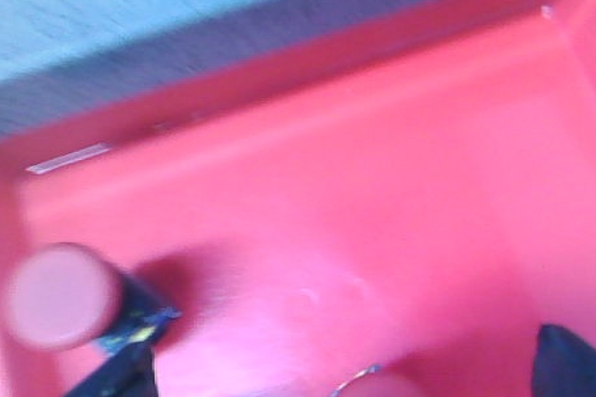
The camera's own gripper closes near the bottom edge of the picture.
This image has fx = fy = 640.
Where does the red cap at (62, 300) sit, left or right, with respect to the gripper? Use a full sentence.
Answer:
To grasp the red cap at (62, 300), the jaws have to slide left.
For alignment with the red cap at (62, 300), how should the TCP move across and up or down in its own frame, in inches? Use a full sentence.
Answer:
To center the red cap at (62, 300) on the tool axis, the gripper moves 4.0 in left and 1.6 in down.
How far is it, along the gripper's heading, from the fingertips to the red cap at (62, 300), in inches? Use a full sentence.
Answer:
The forward offset of the red cap at (62, 300) from the gripper's fingertips along the gripper's axis is 4.1 in.
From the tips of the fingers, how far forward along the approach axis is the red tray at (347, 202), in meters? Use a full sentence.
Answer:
The approach-axis offset between the TCP and the red tray at (347, 202) is 0.198 m.
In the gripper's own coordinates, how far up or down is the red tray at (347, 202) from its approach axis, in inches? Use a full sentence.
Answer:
In the gripper's frame, the vertical correction needed to align with the red tray at (347, 202) is 1.5 in down.
